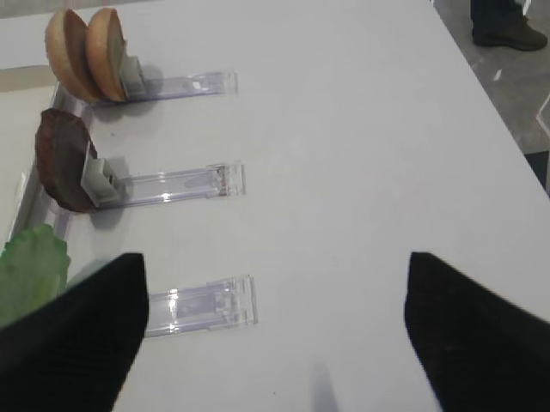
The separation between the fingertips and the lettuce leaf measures 0.224 m.
